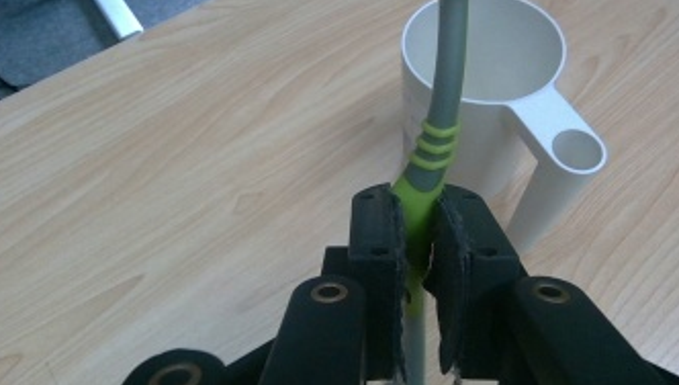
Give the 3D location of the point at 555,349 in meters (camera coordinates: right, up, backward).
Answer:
(0.029, -0.021, -0.057)

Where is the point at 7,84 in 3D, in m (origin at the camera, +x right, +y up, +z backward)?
(-0.874, 0.282, -1.245)

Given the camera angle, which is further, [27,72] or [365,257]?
[27,72]

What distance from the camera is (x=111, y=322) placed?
10.03 inches

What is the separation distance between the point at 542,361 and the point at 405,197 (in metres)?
0.048

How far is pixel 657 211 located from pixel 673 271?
38 millimetres

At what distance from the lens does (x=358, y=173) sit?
289 millimetres

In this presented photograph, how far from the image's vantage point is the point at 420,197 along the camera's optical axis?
0.098 meters

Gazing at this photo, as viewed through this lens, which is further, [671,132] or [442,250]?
[671,132]

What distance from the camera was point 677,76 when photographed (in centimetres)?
30.4

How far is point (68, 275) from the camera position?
0.272 m

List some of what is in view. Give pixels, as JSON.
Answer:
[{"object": "white cup", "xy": [471, 72]}]

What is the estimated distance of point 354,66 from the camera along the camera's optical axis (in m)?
0.336

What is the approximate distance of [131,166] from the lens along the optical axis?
308 millimetres

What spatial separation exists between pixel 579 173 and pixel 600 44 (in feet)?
0.728

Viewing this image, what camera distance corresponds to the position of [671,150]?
275 millimetres

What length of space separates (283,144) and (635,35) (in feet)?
0.918

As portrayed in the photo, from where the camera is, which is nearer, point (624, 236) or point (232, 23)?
point (624, 236)
